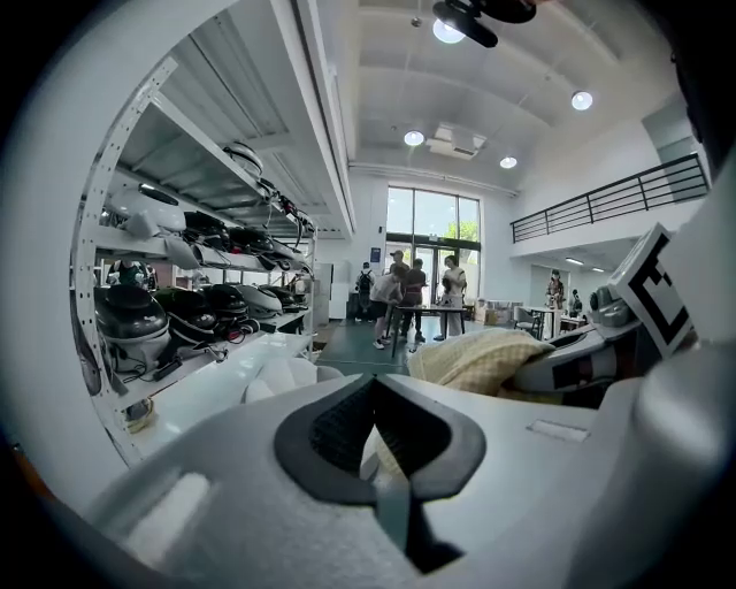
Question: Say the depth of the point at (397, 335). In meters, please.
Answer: about 2.458 meters

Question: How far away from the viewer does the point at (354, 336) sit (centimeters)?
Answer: about 335.7 centimeters

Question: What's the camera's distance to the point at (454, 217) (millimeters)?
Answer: about 5372 millimeters

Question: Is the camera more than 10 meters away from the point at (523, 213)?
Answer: no

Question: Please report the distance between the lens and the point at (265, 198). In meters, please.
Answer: about 0.849 meters

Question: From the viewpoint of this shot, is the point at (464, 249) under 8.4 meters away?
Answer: yes

